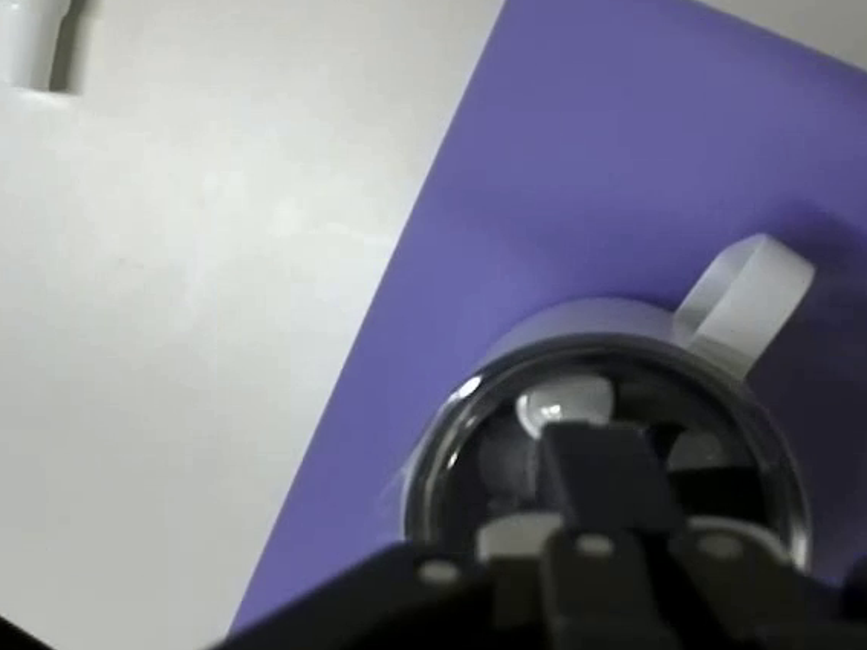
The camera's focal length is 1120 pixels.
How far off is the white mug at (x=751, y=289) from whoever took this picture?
Roughly 9.6 inches.
